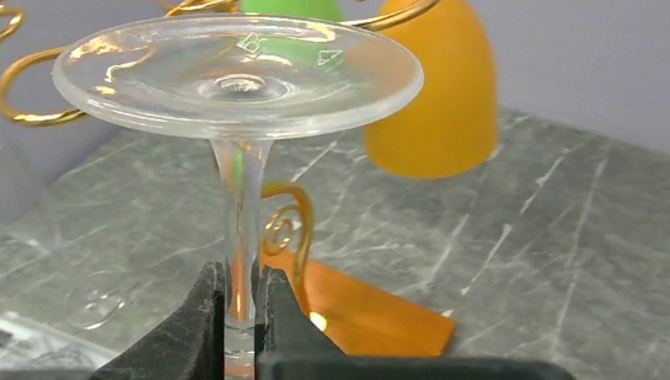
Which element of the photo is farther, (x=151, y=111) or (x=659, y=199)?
(x=659, y=199)

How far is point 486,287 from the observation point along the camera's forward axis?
48.4 centimetres

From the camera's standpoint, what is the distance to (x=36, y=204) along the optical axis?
0.410 m

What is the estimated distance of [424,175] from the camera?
330 millimetres

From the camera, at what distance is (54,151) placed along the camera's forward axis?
663 millimetres

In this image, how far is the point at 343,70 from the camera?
112mm

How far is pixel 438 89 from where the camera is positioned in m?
0.289

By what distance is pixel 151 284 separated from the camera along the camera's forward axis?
1.716 ft

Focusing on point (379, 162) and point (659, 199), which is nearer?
point (379, 162)

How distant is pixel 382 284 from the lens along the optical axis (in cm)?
49.5

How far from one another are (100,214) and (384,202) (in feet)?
1.086

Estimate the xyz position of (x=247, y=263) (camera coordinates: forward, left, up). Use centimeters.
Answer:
(12.8, 2.1, -1.8)

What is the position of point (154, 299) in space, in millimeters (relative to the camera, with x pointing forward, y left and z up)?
(510, 180, -109)

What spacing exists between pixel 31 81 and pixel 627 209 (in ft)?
2.164

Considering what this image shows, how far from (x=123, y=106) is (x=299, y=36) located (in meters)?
0.048

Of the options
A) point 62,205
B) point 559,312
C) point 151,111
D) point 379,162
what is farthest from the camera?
point 62,205

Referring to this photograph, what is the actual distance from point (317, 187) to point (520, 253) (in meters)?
0.216

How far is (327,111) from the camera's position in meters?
0.096

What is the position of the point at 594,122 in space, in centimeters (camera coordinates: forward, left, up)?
(59.9, -27.0, 7.0)

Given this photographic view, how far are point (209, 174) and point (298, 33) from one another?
52.5cm

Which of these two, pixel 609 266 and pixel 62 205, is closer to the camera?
pixel 609 266

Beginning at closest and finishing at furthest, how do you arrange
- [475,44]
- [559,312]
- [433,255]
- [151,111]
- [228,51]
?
[151,111], [228,51], [475,44], [559,312], [433,255]
